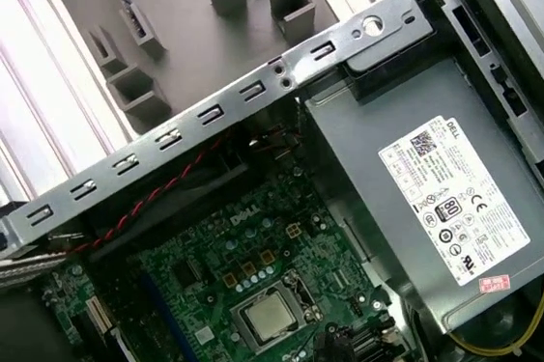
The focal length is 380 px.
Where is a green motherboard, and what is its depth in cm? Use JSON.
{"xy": [226, 301], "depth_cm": 32.3}
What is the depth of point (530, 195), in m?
0.19
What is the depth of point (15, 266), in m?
0.25
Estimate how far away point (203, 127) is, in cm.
17.4
